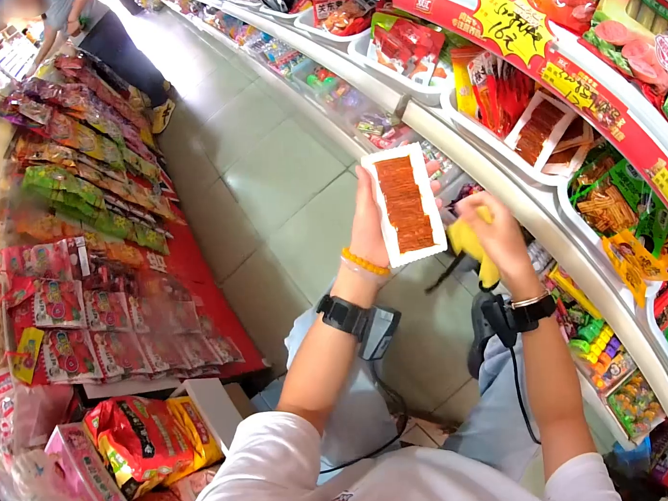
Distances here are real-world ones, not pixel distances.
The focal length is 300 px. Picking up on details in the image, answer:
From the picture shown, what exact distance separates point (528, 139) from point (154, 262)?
0.914 metres

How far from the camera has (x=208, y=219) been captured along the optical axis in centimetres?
109.8

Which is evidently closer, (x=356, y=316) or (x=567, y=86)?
(x=567, y=86)

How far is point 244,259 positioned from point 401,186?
0.756m

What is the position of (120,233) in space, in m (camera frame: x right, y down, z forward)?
(-0.577, -0.045, 0.641)

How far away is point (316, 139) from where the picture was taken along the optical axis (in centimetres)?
107.2

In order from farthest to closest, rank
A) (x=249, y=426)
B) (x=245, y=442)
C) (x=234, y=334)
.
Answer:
(x=234, y=334), (x=249, y=426), (x=245, y=442)

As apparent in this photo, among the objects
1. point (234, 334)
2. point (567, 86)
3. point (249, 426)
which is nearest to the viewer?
point (567, 86)

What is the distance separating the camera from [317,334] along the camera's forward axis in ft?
1.171

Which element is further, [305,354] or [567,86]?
[305,354]

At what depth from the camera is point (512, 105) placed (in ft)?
1.236

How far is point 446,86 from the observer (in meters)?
0.409

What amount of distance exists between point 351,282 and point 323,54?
23.84 inches

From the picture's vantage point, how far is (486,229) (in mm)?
313

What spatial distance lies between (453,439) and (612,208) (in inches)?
18.82

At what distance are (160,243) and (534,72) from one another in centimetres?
94.8

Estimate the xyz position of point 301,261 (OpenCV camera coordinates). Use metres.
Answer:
(-0.110, 0.036, 1.012)

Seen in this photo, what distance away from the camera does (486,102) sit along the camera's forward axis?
1.240 feet

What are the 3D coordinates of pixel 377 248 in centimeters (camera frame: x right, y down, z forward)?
(5.1, -0.3, 35.0)

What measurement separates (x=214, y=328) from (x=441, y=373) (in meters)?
0.662

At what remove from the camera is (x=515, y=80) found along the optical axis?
1.128 ft

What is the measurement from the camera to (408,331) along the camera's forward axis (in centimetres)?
85.8
